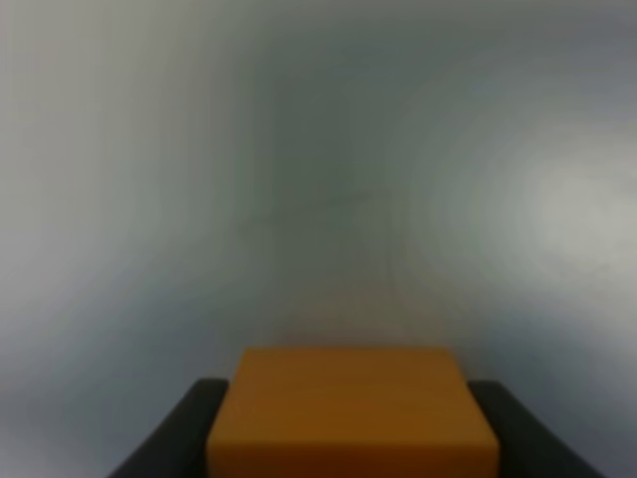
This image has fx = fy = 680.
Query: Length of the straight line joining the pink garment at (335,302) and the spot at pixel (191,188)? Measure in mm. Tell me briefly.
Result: I don't see the pink garment anywhere in the frame.
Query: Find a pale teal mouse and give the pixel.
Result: I can't answer that: there isn't a pale teal mouse in the photo.
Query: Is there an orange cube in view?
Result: yes
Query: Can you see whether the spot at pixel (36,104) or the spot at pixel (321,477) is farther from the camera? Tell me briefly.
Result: The spot at pixel (36,104) is deeper.
